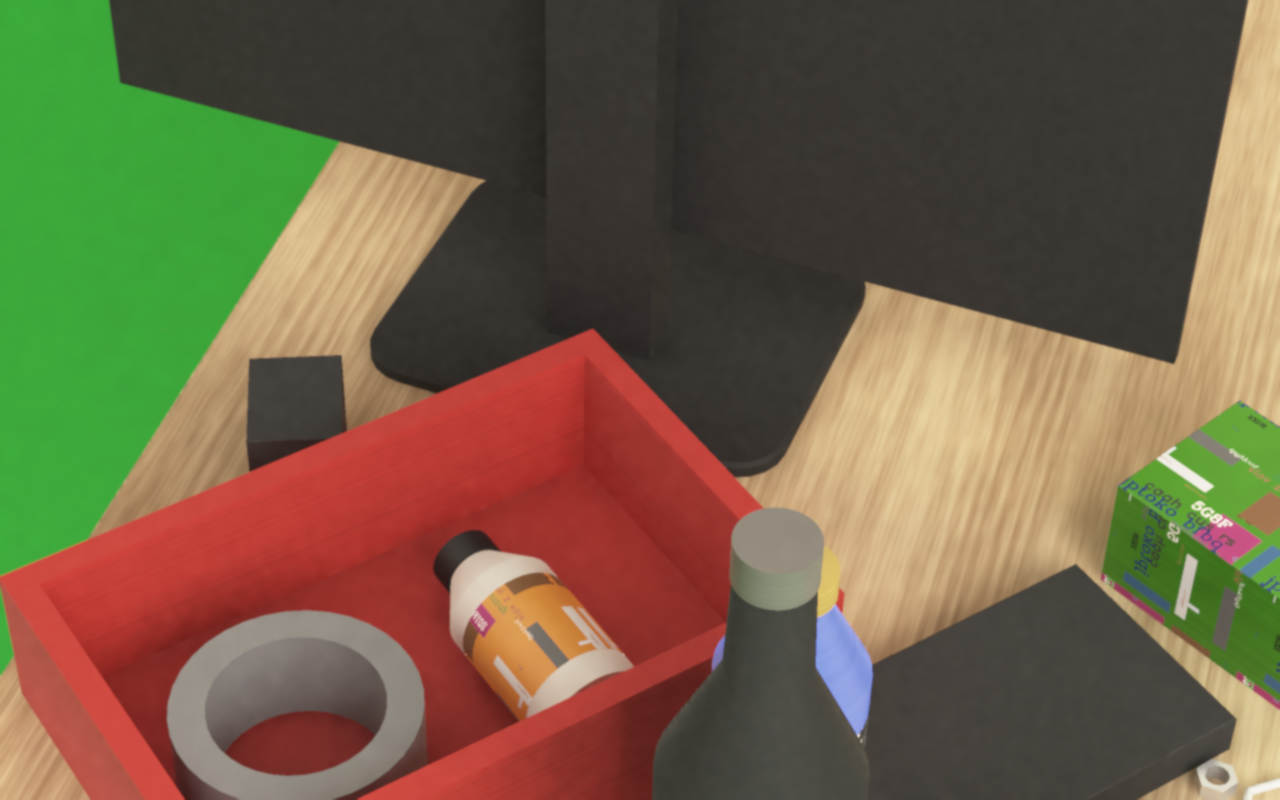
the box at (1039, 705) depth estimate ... 1.23 m
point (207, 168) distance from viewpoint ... 2.87 m
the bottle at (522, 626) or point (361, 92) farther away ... Point (361, 92)
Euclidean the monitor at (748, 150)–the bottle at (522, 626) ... 0.26 m
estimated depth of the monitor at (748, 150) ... 1.33 m
